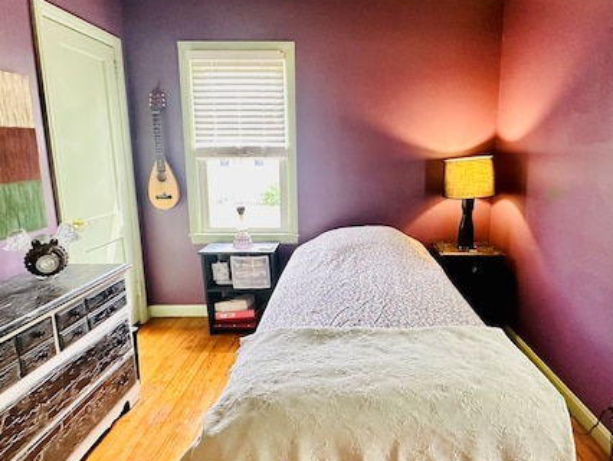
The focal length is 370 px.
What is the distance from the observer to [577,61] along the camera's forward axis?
175cm

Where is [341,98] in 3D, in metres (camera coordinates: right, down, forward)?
(0.28, -1.00, 2.76)

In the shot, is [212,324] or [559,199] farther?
[212,324]

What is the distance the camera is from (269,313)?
67.7 inches

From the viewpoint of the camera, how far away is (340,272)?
2.01 metres

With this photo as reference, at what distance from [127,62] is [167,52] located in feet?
1.02

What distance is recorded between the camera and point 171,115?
2.94 m

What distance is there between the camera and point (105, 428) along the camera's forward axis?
1993 millimetres

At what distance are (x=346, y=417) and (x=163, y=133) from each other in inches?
102

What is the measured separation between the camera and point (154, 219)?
124 inches

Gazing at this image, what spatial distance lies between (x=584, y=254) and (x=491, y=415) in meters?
1.25

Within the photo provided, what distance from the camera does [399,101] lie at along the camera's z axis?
2.73 m

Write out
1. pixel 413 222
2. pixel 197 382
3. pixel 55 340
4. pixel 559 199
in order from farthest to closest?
pixel 413 222 → pixel 197 382 → pixel 559 199 → pixel 55 340

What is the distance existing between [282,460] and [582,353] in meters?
1.68

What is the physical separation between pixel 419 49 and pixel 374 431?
8.46 ft

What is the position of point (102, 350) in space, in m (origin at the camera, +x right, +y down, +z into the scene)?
(-0.97, 0.58, 1.96)

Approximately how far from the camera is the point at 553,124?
1.99 metres

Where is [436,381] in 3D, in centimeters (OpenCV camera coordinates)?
(39, 44, 109)

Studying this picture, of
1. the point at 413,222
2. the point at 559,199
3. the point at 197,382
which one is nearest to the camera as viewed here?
the point at 559,199

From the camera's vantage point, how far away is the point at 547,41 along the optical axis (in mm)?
2016

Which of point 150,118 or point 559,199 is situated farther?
point 150,118

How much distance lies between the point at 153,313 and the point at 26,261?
62.1 inches
